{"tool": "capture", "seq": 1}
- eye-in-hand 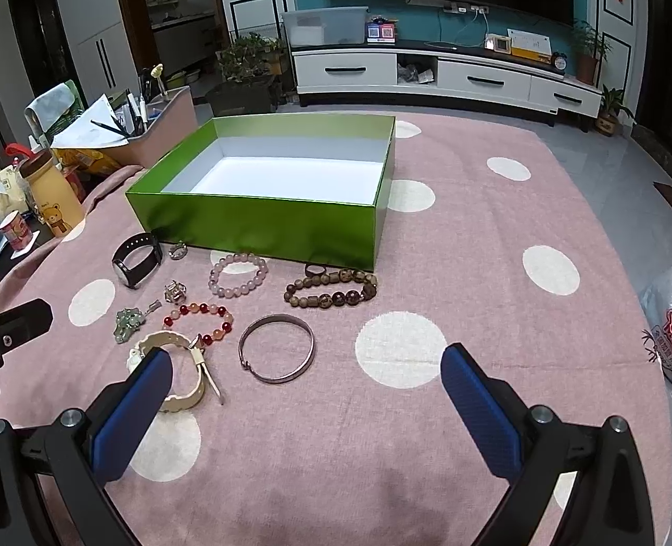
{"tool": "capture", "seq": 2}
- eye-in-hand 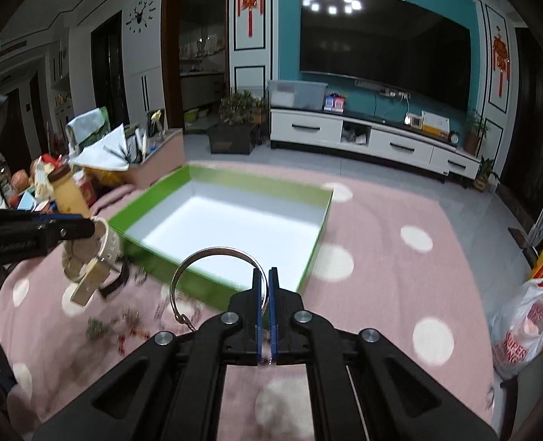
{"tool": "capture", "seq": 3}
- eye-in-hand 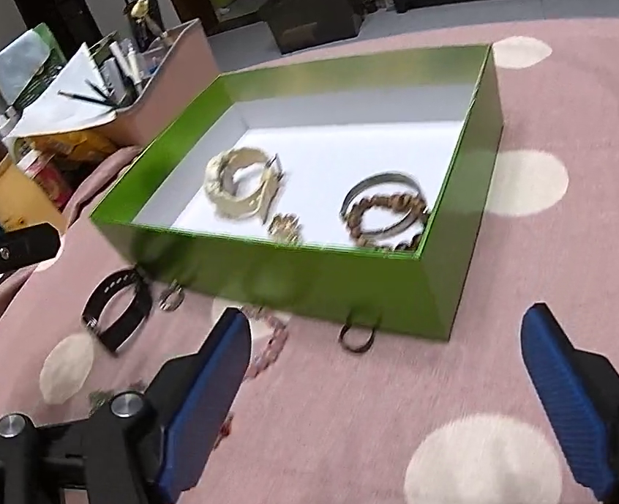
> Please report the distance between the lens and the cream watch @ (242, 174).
About 1.4 feet.
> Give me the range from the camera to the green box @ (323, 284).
About 0.8 feet.
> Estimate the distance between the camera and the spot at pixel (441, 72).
About 1.1 feet.
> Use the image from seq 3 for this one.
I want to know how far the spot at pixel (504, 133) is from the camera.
About 1.1 feet.
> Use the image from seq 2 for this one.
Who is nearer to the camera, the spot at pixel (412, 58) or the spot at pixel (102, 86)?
The spot at pixel (412, 58).
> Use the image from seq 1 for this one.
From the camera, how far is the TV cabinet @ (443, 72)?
About 4.9 feet.
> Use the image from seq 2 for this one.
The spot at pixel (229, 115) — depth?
About 6.0 feet.
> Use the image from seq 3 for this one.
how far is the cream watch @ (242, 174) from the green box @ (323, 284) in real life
About 0.7 feet.
